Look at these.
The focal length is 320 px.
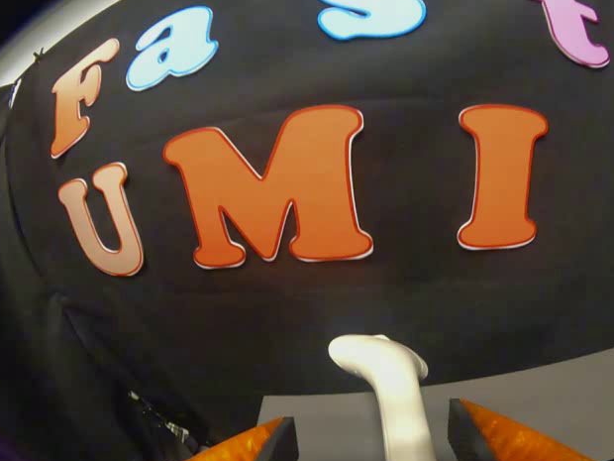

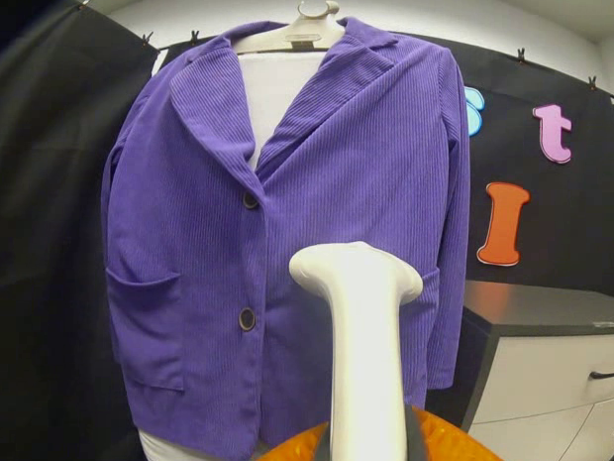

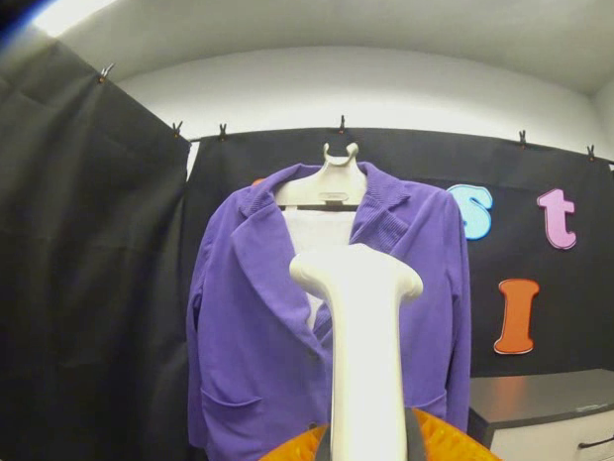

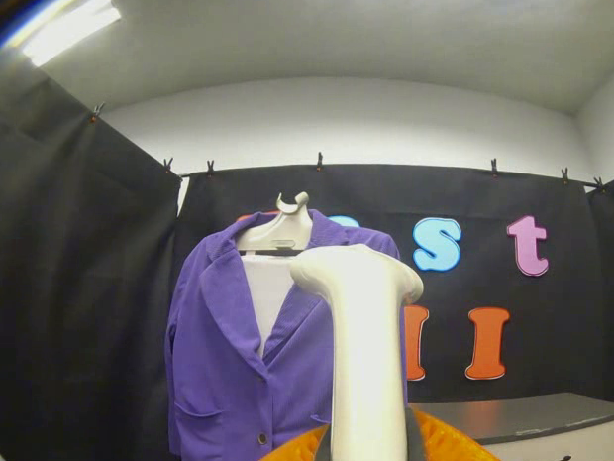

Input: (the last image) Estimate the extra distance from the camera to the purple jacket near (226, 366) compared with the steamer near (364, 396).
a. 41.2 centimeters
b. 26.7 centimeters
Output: a
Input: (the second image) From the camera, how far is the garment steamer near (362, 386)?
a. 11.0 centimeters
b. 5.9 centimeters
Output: a
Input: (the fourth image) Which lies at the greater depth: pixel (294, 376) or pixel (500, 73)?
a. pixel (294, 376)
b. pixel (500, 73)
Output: b
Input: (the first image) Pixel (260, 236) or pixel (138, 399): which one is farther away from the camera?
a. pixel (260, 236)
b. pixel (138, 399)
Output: b
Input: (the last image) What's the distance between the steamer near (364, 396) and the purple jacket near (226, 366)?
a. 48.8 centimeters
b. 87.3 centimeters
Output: a
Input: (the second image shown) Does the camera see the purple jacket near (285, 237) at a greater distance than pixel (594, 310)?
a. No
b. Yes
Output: a
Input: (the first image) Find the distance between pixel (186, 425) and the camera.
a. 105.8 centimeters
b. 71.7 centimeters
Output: a
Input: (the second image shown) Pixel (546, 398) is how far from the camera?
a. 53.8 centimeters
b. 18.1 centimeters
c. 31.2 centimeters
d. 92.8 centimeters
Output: c
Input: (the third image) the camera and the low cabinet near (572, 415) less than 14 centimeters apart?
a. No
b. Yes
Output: a
